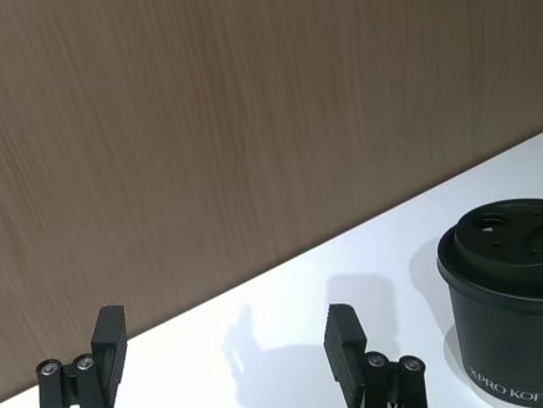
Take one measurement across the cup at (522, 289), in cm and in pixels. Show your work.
Physical span ≈ 11.5 cm
Opposite edges: (522, 199), (522, 406)
Span in the image = 406 - 199 = 207 px
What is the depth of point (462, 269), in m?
0.253
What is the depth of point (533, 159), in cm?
53.2
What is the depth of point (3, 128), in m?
0.340
